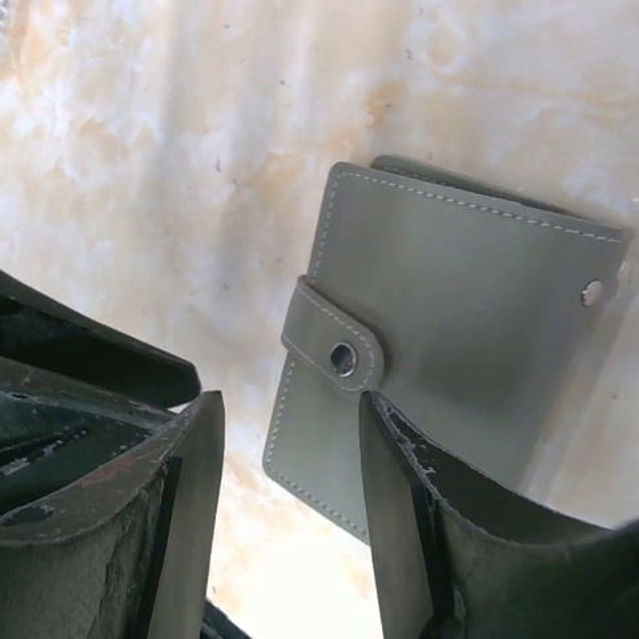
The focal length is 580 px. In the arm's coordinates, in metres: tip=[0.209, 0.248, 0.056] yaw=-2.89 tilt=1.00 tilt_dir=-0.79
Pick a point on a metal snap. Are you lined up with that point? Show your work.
Metal snap: at (342, 356)
Going straight down, the gripper lands at: (339, 391)
Offset right in the picture ≈ -0.001 m
Offset up in the picture ≈ 0.009 m
Picture right, in the arm's axes = (cos(yaw), sin(yaw)) = (cos(-2.89), sin(-2.89)) = (-0.969, -0.249)
Picture up, in the arm's axes = (-sin(yaw), cos(yaw)) = (0.249, -0.969)
Move = offset right × picture right + offset up × picture up = -0.001 × (-0.969, -0.249) + 0.009 × (0.249, -0.969) = (0.003, -0.008) m
Target = tip + move = (0.209, 0.248) + (0.003, -0.008) = (0.212, 0.240) m
Length of the move = √(0.003² + (-0.008)²) = 0.009 m
Lined up (within 0.02 m)? 0.009 < 0.02, so yes
